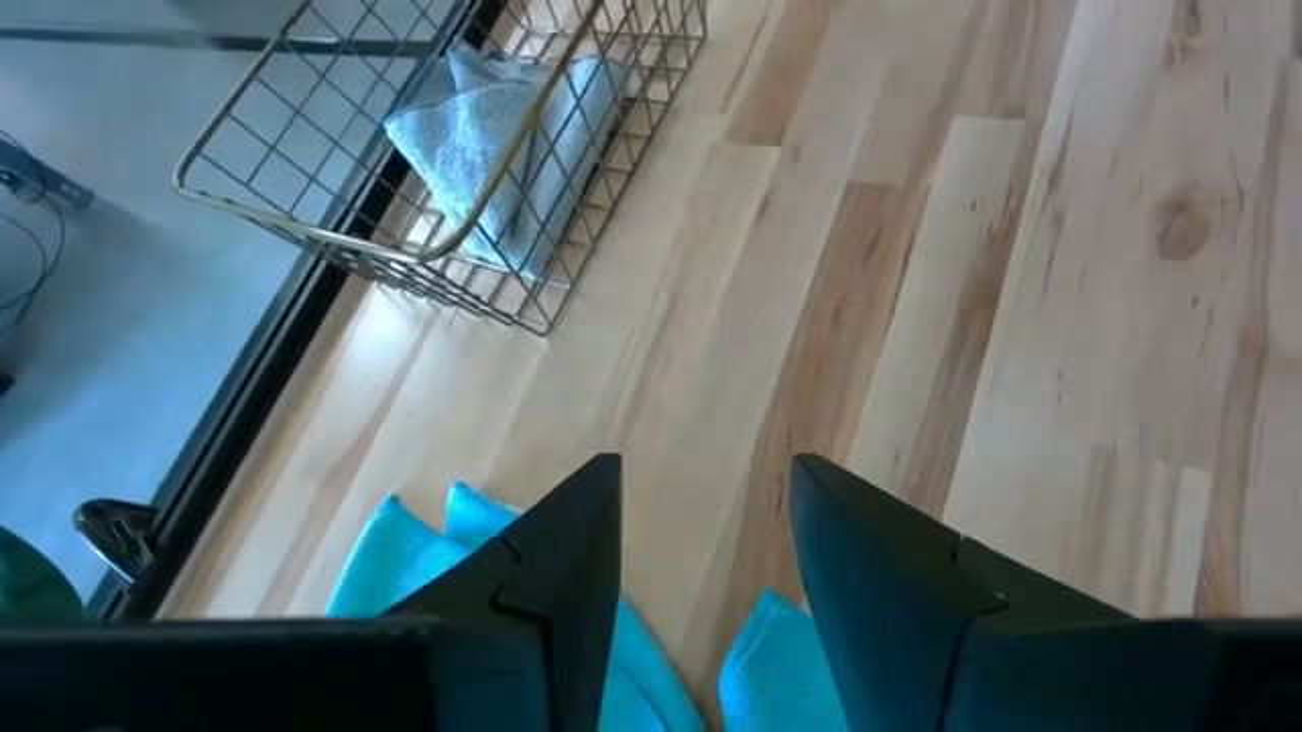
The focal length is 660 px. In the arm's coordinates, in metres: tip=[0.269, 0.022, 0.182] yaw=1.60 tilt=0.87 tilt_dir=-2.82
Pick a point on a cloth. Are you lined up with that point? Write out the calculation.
Cloth: pixel (780, 698)
Going straight down, the gripper lands at: (834, 618)
Error right in the image ~ -0.025 m
Error up in the image ~ -0.030 m
Image right, in the arm's axes = (cos(yaw), sin(yaw)) = (cos(1.60), sin(1.60)) = (-0.029, 1.000)
Image up, in the arm's axes = (-sin(yaw), cos(yaw)) = (-1.000, -0.029)
Move = error right * image right + error up * image up = -0.025 * (-0.029, 1.000) + (-0.030) * (-1.000, -0.029) = (0.031, -0.024) m
Goal = tip + move = (0.269, 0.022) + (0.031, -0.024) = (0.300, -0.002) m
Distance to move = sqrt(0.031**2 + (-0.024)**2) = 0.039 m
Lined up (within 0.02 m)? 0.039 >= 0.02, so no
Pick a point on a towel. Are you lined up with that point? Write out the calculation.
Towel: pixel (403, 552)
Going straight down, the gripper lands at: (834, 618)
Error right in the image ~ -0.220 m
Error up in the image ~ 0.041 m
Image right, in the arm's axes = (cos(yaw), sin(yaw)) = (cos(1.60), sin(1.60)) = (-0.029, 1.000)
Image up, in the arm's axes = (-sin(yaw), cos(yaw)) = (-1.000, -0.029)
Move = error right * image right + error up * image up = -0.220 * (-0.029, 1.000) + 0.041 * (-1.000, -0.029) = (-0.035, -0.221) m
Goal = tip + move = (0.269, 0.022) + (-0.035, -0.221) = (0.234, -0.199) m
Distance to move = sqrt((-0.035)**2 + (-0.221)**2) = 0.224 m
Lined up (within 0.02 m)? 0.224 >= 0.02, so no
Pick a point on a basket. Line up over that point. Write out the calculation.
Basket: pixel (350, 212)
Going straight down, the gripper lands at: (834, 618)
Error right in the image ~ -0.300 m
Error up in the image ~ 0.283 m
Image right, in the arm's axes = (cos(yaw), sin(yaw)) = (cos(1.60), sin(1.60)) = (-0.029, 1.000)
Image up, in the arm's axes = (-sin(yaw), cos(yaw)) = (-1.000, -0.029)
Move = error right * image right + error up * image up = -0.300 * (-0.029, 1.000) + 0.283 * (-1.000, -0.029) = (-0.274, -0.308) m
Goal = tip + move = (0.269, 0.022) + (-0.274, -0.308) = (-0.005, -0.286) m
Distance to move = sqrt((-0.274)**2 + (-0.308)**2) = 0.412 m
Already lined up (within 0.02 m)? 0.412 >= 0.02, so no
